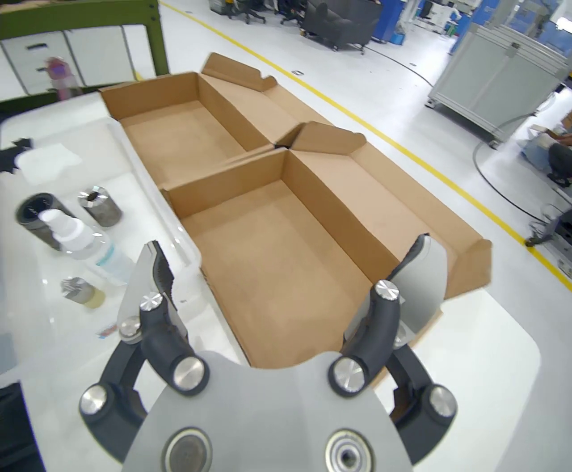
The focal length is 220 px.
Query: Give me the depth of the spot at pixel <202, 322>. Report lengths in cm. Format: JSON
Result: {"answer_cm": 27.5}
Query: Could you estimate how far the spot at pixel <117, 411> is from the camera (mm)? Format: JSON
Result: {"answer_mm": 60}
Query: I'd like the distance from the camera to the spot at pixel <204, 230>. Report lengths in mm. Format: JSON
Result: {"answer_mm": 342}
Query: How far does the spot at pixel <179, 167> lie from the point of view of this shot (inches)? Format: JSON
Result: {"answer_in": 16.1}
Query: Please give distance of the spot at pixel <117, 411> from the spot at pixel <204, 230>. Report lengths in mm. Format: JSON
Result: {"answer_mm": 295}
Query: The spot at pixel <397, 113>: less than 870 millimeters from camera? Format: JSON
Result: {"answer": false}
